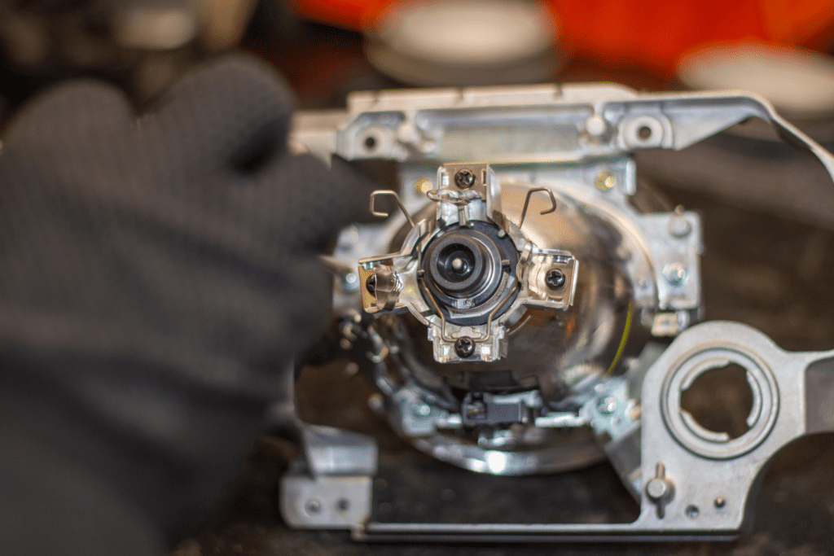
Q: Distance from camera to pixel <327, 146> minus distance to the glove finger at <223, 114>: what is it? Tell me briefly.
A: by 2.5 inches
Q: Tell me the distance from the viewpoint to pixel <571, 131>. Answer in a sentence.
A: It's 9.7 inches away.
Q: How much distance separates the camera from pixel <787, 373>? Answer in a sentence.
A: I'd say 9.2 inches.
Q: dist the glove finger at <223, 114> to pixel <787, 373>? Tell me briefly.
A: ~5.2 inches
